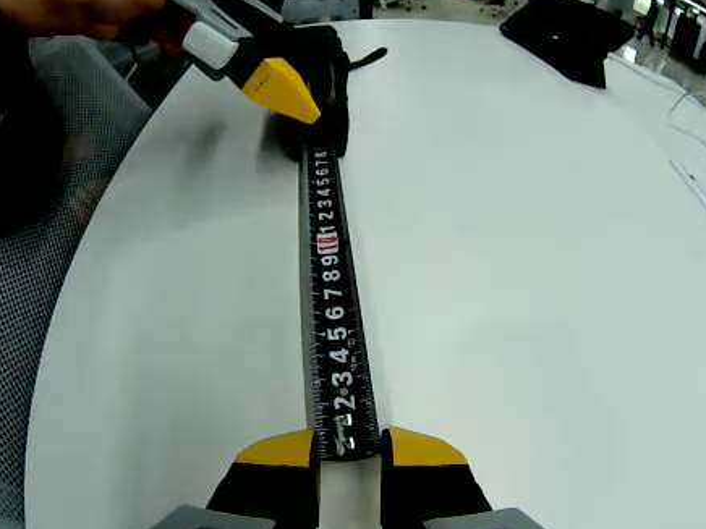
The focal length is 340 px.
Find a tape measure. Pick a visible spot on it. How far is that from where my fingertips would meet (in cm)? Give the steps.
Where the fingertips would meet: at (362, 417), depth ≈ 12.5 cm
Tape measure: at (342, 387), depth ≈ 12.1 cm
Forward = object depth − fingertip depth = 12.1 − 12.5 = -0.4 cm
Right of the fingertips ≈ -0.8 cm
Down from the fingertips ≈ -1.5 cm
Distance = √(forward² + right² + down²) = √((-0.4)² + (-0.8)² + (-1.5)²) = 1.7 cm
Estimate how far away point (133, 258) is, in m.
0.189
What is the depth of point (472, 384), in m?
0.140
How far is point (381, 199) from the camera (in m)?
0.209
